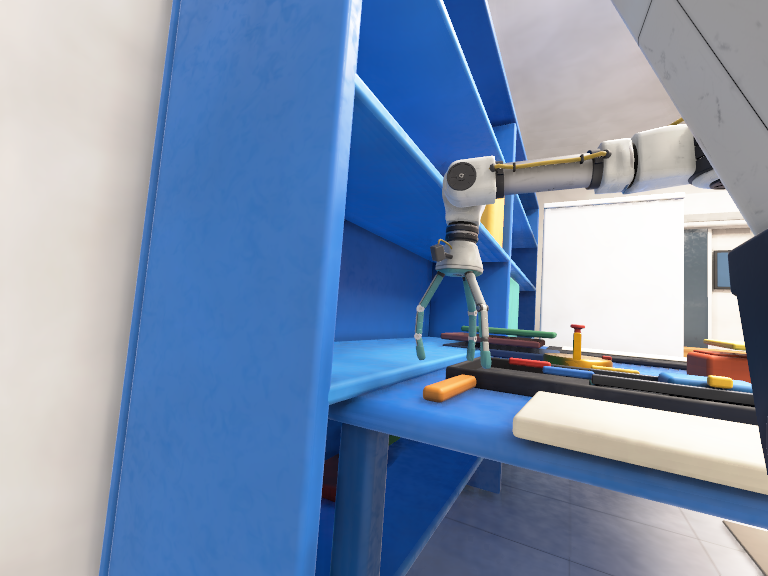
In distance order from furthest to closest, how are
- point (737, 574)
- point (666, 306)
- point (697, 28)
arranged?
point (666, 306)
point (737, 574)
point (697, 28)

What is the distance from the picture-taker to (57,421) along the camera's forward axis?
607 mm

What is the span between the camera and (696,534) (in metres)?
1.571

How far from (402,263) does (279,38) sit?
1.160 meters

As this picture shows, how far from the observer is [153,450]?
1.907ft

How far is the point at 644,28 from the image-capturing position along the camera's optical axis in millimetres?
184

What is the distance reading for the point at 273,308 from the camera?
488 millimetres

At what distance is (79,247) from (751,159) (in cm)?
85.1

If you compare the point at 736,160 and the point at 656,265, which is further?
the point at 656,265

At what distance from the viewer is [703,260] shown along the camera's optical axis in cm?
339.1

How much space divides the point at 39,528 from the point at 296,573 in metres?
0.507

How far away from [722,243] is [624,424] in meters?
4.282

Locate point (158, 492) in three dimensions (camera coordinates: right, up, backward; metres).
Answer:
(-0.364, -0.330, -0.564)

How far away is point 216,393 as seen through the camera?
52.4cm

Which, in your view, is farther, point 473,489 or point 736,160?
point 473,489

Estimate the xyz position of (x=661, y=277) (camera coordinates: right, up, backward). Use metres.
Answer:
(1.823, 0.069, -2.293)

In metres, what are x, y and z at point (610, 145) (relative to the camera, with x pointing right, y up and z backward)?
(0.327, 0.206, -0.504)

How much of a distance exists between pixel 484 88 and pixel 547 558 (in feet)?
6.519

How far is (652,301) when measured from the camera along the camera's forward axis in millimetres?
2303

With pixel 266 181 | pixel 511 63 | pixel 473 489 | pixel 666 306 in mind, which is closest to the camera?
pixel 266 181

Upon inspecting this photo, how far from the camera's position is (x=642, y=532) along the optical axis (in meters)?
1.556

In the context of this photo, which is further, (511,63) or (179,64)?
(511,63)

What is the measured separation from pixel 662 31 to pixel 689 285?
432.8 centimetres
